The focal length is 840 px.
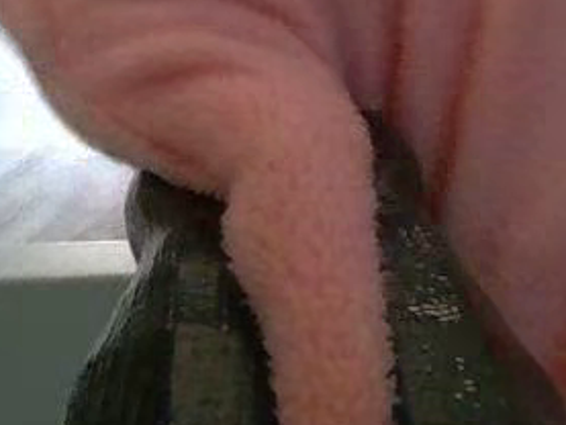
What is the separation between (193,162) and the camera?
0.236 feet

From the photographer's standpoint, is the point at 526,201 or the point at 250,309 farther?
the point at 526,201

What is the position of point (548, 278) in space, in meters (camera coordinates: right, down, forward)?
(0.028, 0.007, 0.090)

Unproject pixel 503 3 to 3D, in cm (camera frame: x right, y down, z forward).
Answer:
(2.6, -2.5, 9.8)

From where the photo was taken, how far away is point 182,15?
0.08 meters

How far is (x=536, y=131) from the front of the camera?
95 mm

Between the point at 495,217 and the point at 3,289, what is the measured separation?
0.864 ft

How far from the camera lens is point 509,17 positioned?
0.10 m

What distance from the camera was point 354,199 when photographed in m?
0.07

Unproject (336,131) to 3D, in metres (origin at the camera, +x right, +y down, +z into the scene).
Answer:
(0.004, -0.007, 0.069)

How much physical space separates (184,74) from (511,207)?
4.0 cm

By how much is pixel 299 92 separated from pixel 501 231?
0.107ft

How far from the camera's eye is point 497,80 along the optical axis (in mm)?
96

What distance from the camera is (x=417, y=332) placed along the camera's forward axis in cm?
6.1

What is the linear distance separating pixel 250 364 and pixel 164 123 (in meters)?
0.03

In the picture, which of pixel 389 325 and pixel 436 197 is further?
pixel 436 197

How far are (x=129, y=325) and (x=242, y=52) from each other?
2.7 cm

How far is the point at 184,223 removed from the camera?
7.1 centimetres

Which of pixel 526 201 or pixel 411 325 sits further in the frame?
pixel 526 201

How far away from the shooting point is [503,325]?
0.07 m
